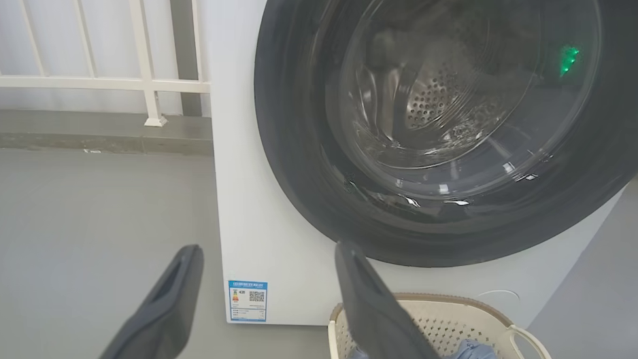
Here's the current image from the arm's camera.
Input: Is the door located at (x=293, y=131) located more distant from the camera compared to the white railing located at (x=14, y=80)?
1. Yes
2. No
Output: 2. No
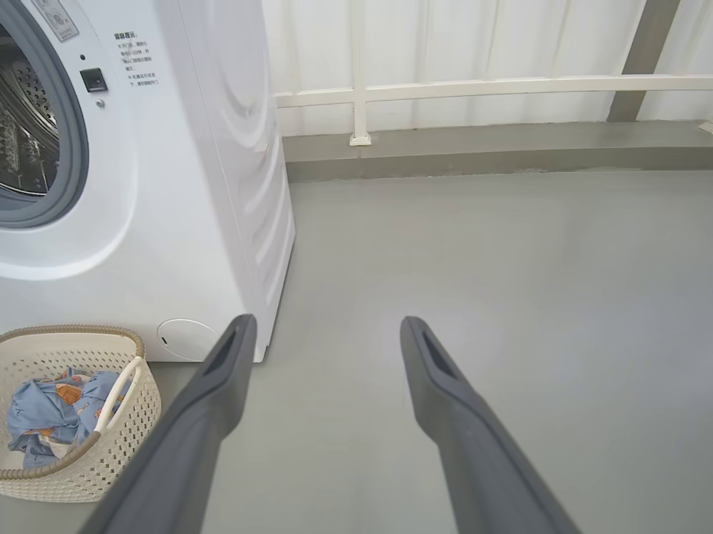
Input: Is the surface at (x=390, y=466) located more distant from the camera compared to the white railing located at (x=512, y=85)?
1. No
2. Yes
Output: 1. No
